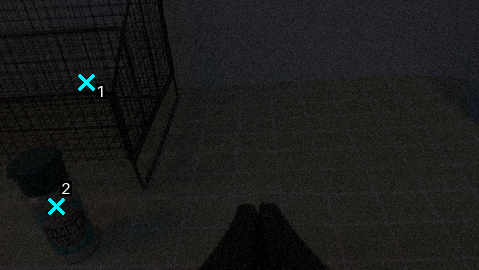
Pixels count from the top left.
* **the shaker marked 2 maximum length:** 11 centimeters
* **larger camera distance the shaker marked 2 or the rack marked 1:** the rack
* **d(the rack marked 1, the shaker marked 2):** 36 centimeters
